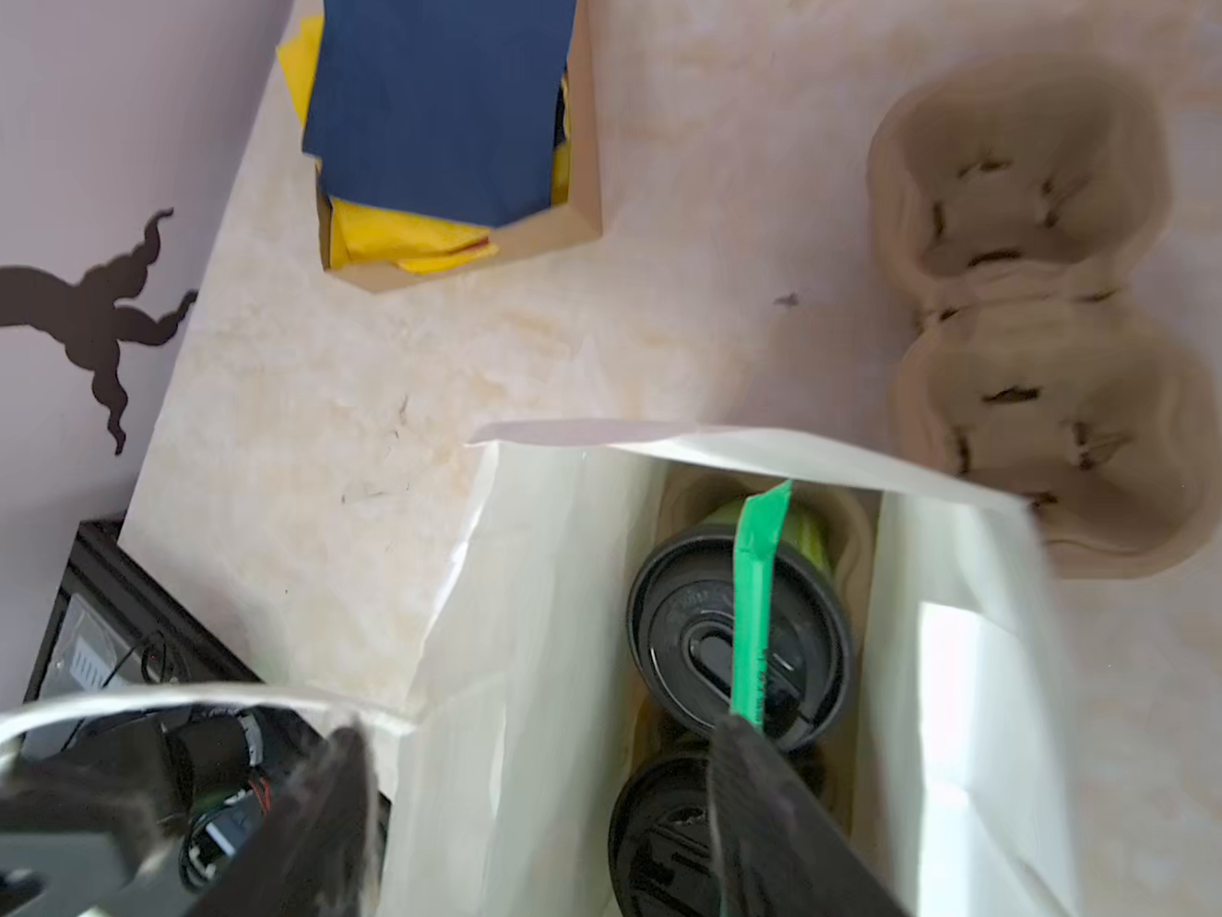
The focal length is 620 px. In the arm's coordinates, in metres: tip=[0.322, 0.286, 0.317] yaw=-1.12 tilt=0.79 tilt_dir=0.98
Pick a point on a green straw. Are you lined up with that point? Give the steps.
Green straw: at (761, 518)
Where the gripper would land if lowered straight down: (725, 614)
Offset right in the image ≈ 0.022 m
Offset up in the image ≈ 0.034 m
Image right, in the arm's axes = (cos(yaw), sin(yaw)) = (cos(-1.12), sin(-1.12)) = (0.436, -0.900)
Image up, in the arm's axes = (-sin(yaw), cos(yaw)) = (0.900, 0.436)
Move = offset right · image right + offset up · image up = 0.022 · (0.436, -0.900) + 0.034 · (0.900, 0.436) = (0.040, -0.005) m
Target = tip + move = (0.322, 0.286) + (0.040, -0.005) = (0.362, 0.281) m
Distance to move = √(0.040² + (-0.005)²) = 0.040 m
Lined up (within 0.02 m)? 0.040 ≥ 0.02, so no
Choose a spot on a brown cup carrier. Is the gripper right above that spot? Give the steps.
Brown cup carrier: at (1050, 398)
Where the gripper would land if lowered straight down: (725, 614)
Offset right in the image ≈ 0.134 m
Offset up in the image ≈ 0.084 m
Image right, in the arm's axes = (cos(yaw), sin(yaw)) = (cos(-1.12), sin(-1.12)) = (0.436, -0.900)
Image up, in the arm's axes = (-sin(yaw), cos(yaw)) = (0.900, 0.436)
Move = offset right · image right + offset up · image up = 0.134 · (0.436, -0.900) + 0.084 · (0.900, 0.436) = (0.134, -0.084) m
Target = tip + move = (0.322, 0.286) + (0.134, -0.084) = (0.456, 0.202) m
Distance to move = √(0.134² + (-0.084)²) = 0.158 m
Lined up (within 0.02 m)? 0.158 ≥ 0.02, so no
